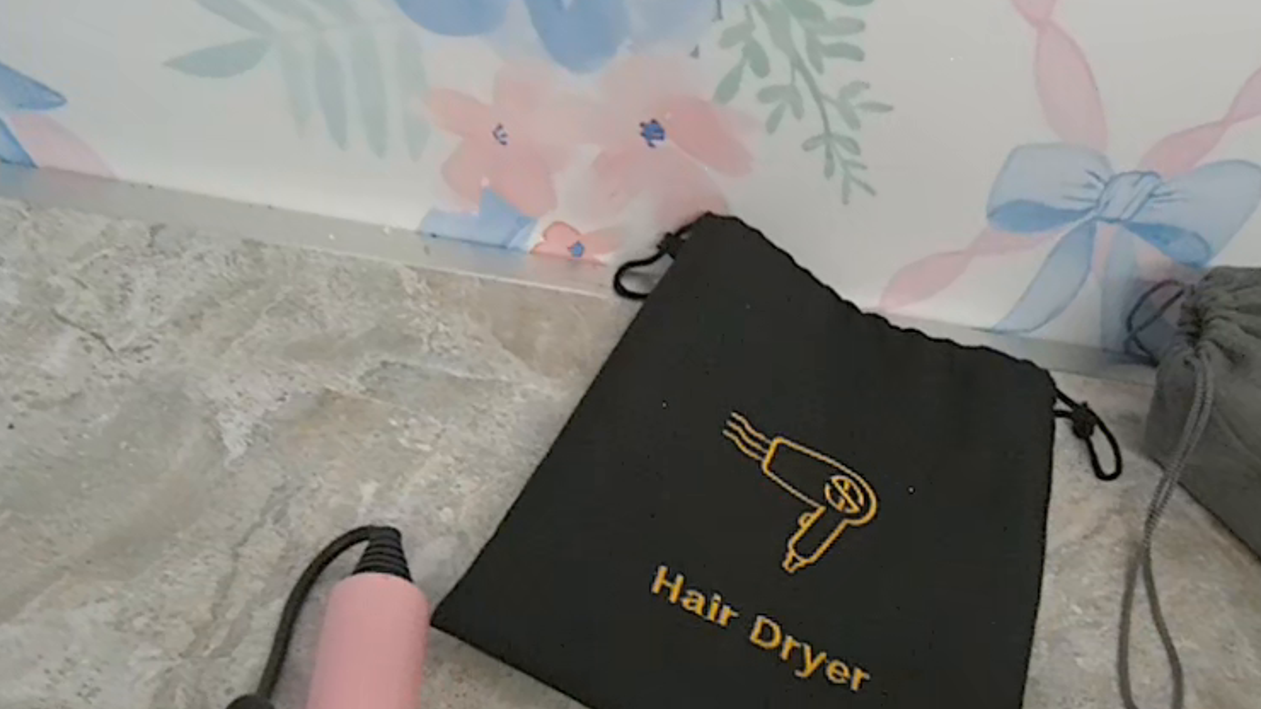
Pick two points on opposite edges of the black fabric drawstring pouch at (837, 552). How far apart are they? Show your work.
Real size ≈ 20.2 cm
Edges: (569, 420), (1029, 647)
Size in the image = √((1029 − 569)² + (647 − 420)²) = 513 px
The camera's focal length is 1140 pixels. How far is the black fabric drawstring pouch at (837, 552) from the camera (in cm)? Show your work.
Depth = focal length × real size ÷ size in the image = 1140 × 20.2 ÷ 513 = 44.9 cm
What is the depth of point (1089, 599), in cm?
50.0
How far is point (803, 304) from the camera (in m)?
0.532
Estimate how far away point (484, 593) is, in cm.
39.6
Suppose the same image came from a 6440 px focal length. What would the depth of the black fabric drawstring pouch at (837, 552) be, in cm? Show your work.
Depth = focal length × real size ÷ size in the image = 6440 × 20.2 ÷ 513 = 253.6 cm
